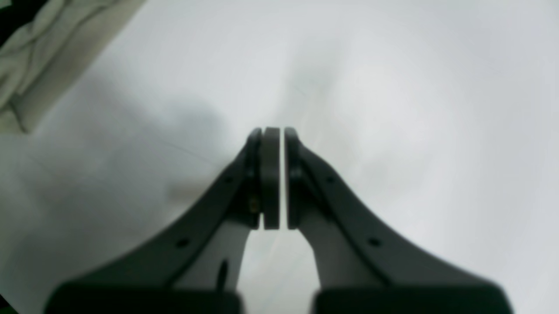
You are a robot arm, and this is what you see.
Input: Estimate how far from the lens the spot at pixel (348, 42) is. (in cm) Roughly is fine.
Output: 21 cm.
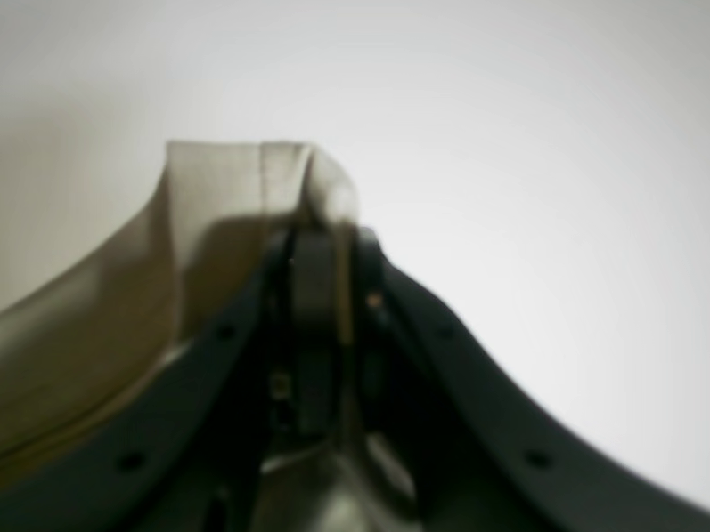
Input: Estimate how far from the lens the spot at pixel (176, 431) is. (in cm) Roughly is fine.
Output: 6 cm.
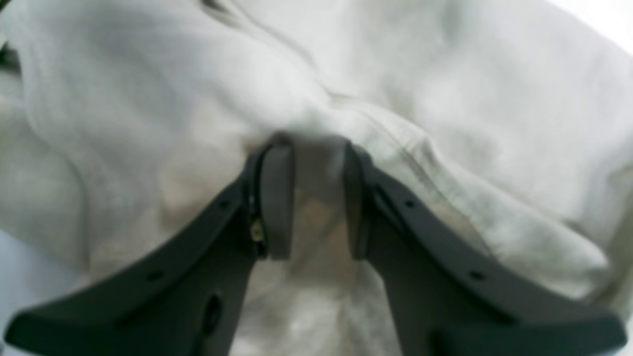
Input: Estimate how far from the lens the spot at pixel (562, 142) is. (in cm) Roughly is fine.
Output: 13 cm.
